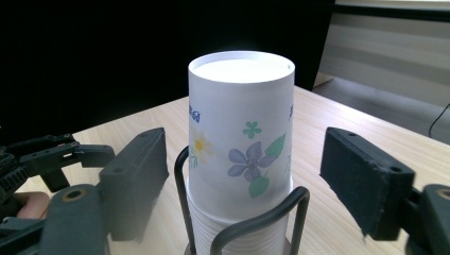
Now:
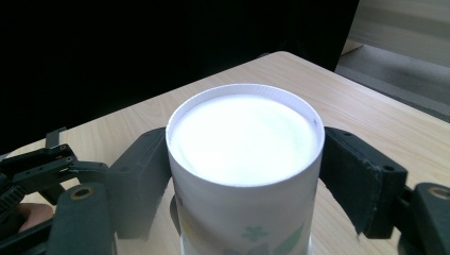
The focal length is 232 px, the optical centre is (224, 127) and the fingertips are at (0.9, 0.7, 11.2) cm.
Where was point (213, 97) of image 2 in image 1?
[212, 60]
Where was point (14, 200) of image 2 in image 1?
[20, 179]
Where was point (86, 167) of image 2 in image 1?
[91, 148]
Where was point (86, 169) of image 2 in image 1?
[91, 150]
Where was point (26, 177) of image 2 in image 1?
[32, 159]
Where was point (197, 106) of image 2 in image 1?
[201, 66]
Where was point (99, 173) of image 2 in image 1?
[104, 154]
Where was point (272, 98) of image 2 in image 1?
[259, 62]
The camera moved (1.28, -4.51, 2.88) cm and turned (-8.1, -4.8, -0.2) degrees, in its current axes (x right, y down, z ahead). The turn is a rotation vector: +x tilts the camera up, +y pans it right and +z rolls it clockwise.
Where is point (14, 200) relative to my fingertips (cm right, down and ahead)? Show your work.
In image 1: (20, 179)
Lens distortion: small
Corrected for the turn = (20, 179) rotated by (8.1, 4.8, 0.2) degrees = (56, 143)
Disparity in y = 143 - 200 = -57 px
Pixels from centre = 143 - 127 = 16 px
Depth = (focal length * move down - pixels from centre * move ahead) / disparity = (232 * (-4.51) - 16 * 2.88) / (-57) = (-1046.32 - 46.08) / (-57) = -1092.4 / (-57) = 19.2 cm
Right of the camera: about -17.6 cm
Down from the camera: about 6.2 cm
From the fingertips = (right, down, depth) - fingertips = (-17.6, 6.2, 19.2) - (0.9, 0.7, 11.2) = (-18.5, 5.5, 8.0) cm
If I closed now, would that point be between the fingertips? no
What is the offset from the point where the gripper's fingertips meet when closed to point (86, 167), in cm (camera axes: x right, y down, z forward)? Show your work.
In image 1: (91, 148)
Lens distortion: small
Corrected for the turn = (91, 148) rotated by (8.1, 4.8, 0.2) degrees = (116, 115)
Disparity in y = 115 - 167 = -52 px
Pixels from centre = 115 - 127 = -12 px
Depth = (focal length * move down - pixels from centre * move ahead) / disparity = (232 * (-4.51) - (-12) * 2.88) / (-52) = (-1046.32 - (-34.56)) / (-52) = -1011.76 / (-52) = 19.5 cm
Right of the camera = (x - centre x) * depth / focal length = (86 - 224) * 19.5 / 232 = -11.6 cm
Down from the camera = (y - centre y) * depth / focal length = (167 - 127) * 19.5 / 232 = 3.4 cm
From the fingertips = (right, down, depth) - fingertips = (-11.6, 3.4, 19.5) - (0.9, 0.7, 11.2) = (-12.5, 2.7, 8.3) cm
If I closed now, would that point be between the fingertips? no
